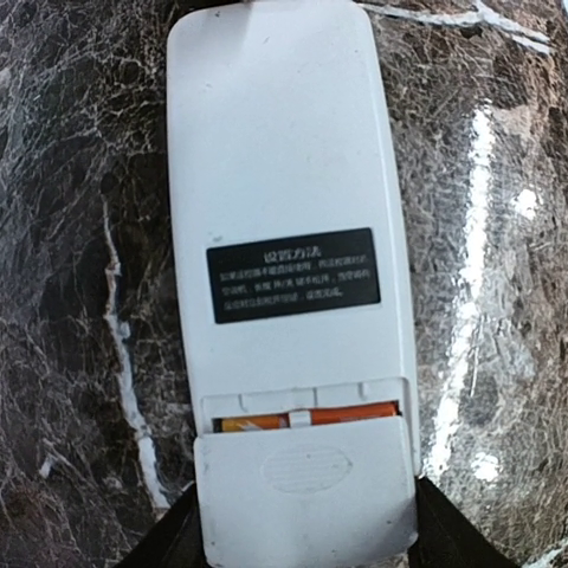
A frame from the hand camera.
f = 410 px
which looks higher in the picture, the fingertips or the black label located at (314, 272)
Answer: the black label located at (314, 272)
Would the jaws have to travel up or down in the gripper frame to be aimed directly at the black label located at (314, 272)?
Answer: up
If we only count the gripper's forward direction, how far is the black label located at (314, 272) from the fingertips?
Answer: 0.019 meters
